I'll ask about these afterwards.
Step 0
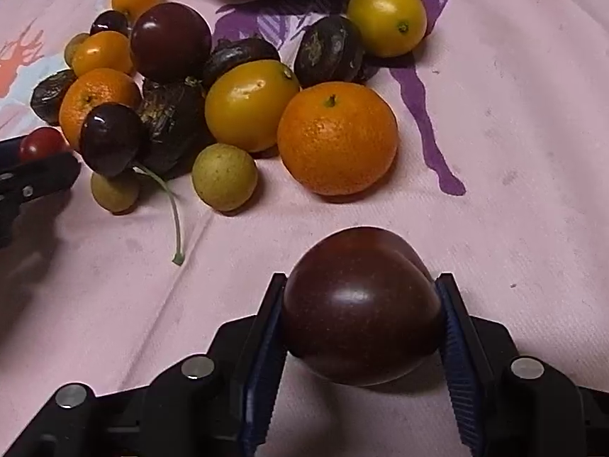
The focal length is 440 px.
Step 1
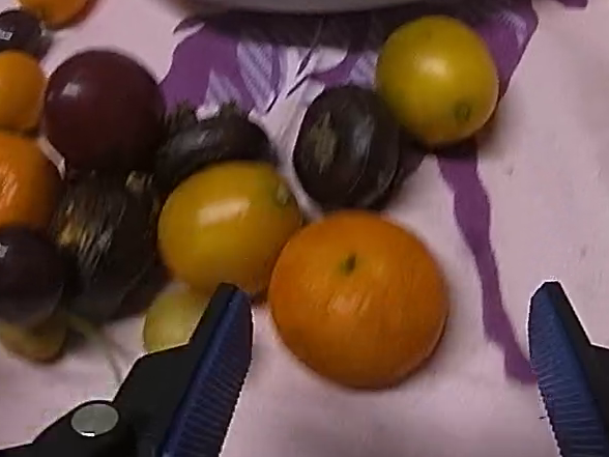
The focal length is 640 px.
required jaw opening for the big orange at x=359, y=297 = 4.4 cm.
